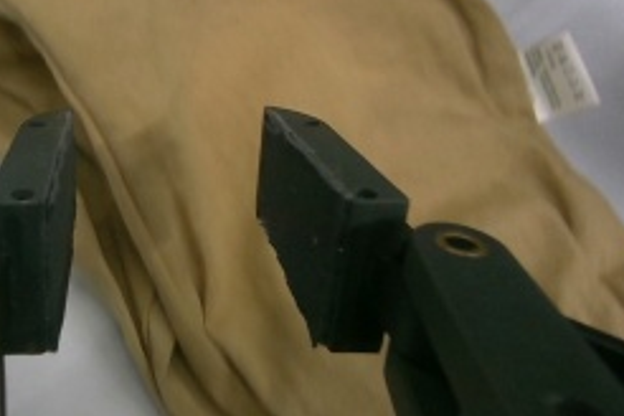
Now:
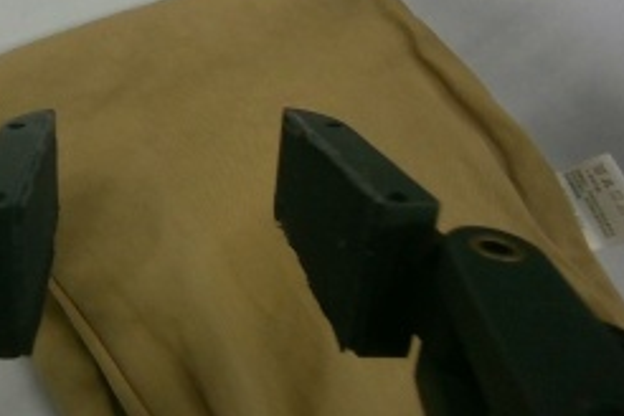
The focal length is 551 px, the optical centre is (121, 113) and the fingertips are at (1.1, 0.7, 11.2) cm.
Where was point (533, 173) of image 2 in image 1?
[497, 52]
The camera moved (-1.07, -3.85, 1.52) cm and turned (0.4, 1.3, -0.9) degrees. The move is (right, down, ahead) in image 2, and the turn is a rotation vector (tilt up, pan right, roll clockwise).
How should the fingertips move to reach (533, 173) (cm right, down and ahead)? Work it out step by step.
Same point in image 1: (497, 52)
Lens distortion: small
Corrected for the turn = (497, 52) rotated by (-0.4, -1.3, 0.9) degrees = (480, 62)
Disparity in y = 62 - 173 = -111 px
Pixels from centre = 62 - 113 = -51 px
Depth = (focal length * move down - pixels from centre * move ahead) / disparity = (551 * (-3.85) - (-51) * 1.52) / (-111) = (-2121.35 - (-77.52)) / (-111) = -2043.83 / (-111) = 18.4 cm
Right of the camera ~ 13.9 cm
Down from the camera ~ 2.1 cm
From the fingertips = (right, down, depth) - fingertips = (13.9, 2.1, 18.4) - (1.1, 0.7, 11.2) = (12.8, 1.4, 7.2) cm
Would the fingertips close on that exact spot? no
